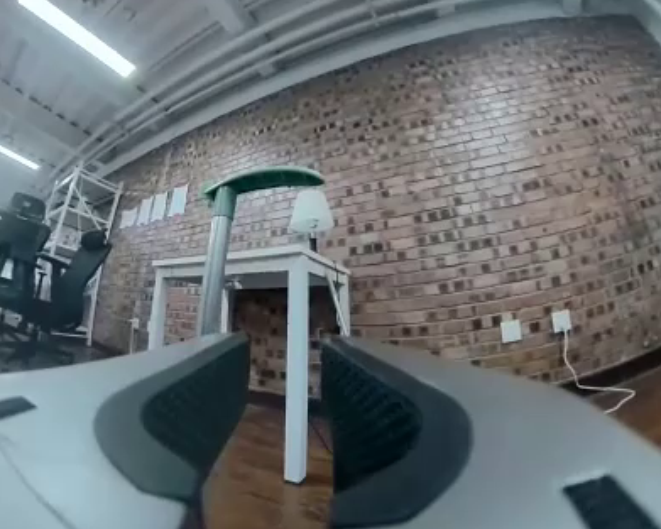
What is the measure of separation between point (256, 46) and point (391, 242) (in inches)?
81.72

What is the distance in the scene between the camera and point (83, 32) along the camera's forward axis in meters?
0.810

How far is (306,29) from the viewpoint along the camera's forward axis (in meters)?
1.359

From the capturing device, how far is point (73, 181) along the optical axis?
173.8 centimetres

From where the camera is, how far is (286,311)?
1.426 metres

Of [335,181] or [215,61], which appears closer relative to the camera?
[335,181]

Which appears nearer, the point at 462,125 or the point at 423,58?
the point at 462,125

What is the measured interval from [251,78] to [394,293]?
7.543 ft

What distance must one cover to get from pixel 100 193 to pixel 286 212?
265.7cm

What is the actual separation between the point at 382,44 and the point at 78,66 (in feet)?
10.533

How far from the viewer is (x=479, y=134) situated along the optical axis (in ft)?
4.045

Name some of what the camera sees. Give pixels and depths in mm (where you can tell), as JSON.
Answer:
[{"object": "table", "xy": [291, 281], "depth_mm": 817}, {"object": "handle", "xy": [259, 181]}]

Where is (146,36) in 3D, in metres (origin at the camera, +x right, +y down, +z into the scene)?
(-1.709, -2.085, 1.375)

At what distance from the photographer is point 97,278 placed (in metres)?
2.192

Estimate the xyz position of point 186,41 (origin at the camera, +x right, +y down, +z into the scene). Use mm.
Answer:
(-1325, -2064, 1556)

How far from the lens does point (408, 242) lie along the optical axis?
4.238 ft

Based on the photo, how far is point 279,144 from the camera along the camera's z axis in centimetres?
167.8
